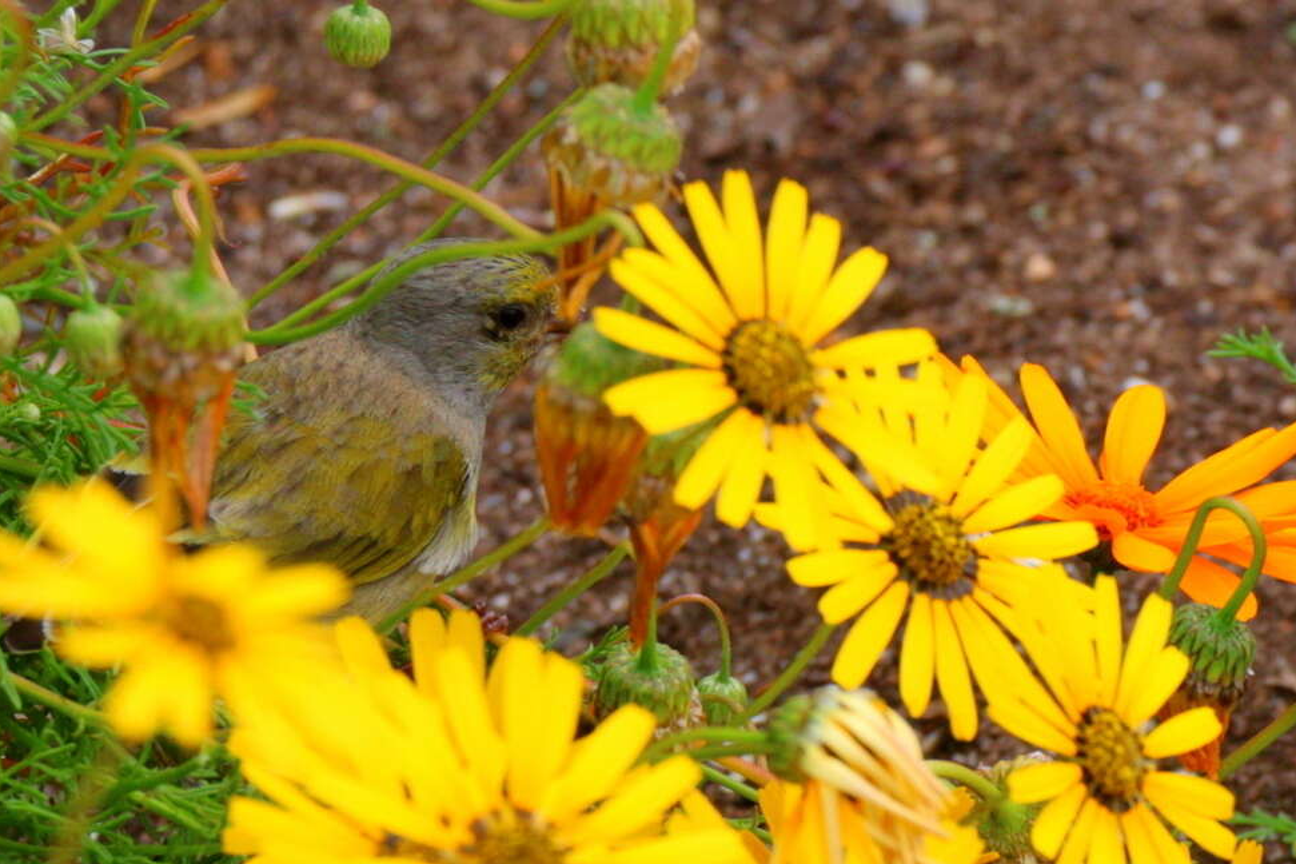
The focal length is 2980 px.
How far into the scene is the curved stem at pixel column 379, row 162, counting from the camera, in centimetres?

approximately 33.1cm

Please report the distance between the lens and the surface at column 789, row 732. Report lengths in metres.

approximately 0.324m

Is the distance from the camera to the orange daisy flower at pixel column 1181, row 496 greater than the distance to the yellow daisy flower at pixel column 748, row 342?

yes

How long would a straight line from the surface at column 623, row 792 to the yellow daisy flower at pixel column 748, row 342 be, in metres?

approximately 0.056m

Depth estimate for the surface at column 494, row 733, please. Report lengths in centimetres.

approximately 31.9cm

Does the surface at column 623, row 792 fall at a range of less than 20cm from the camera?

no

